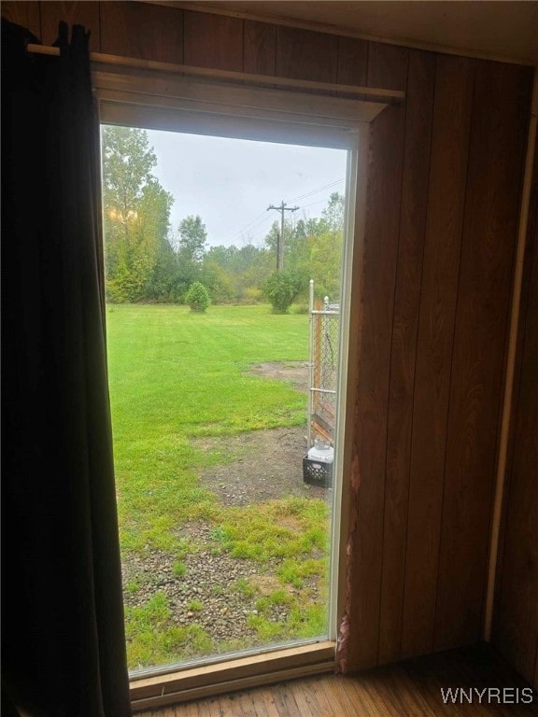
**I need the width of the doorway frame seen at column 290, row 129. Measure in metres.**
Somewhere near 1.14 metres.

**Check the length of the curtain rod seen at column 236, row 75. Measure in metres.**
Maybe 1.27 metres.

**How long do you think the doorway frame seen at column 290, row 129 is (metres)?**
Somewhere around 2.12 metres.

